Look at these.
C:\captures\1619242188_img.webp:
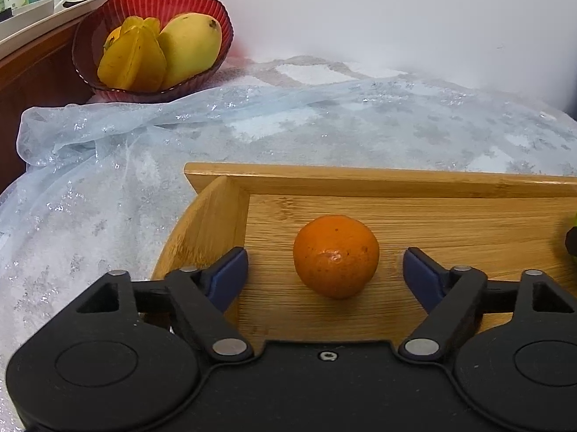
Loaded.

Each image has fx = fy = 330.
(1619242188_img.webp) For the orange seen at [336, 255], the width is 4.1 centimeters.
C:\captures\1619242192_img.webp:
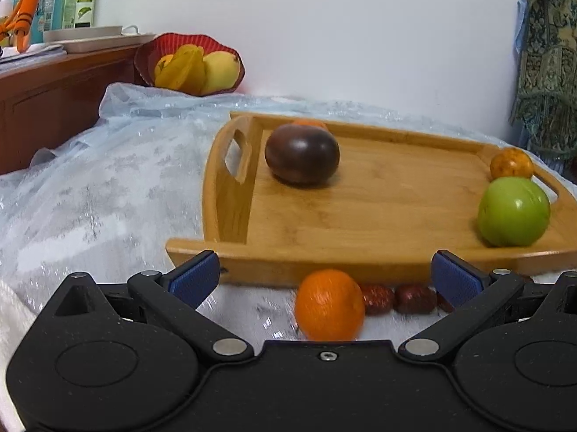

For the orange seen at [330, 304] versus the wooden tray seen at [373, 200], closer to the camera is the orange.
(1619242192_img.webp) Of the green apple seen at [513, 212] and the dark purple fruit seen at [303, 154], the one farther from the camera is the dark purple fruit.
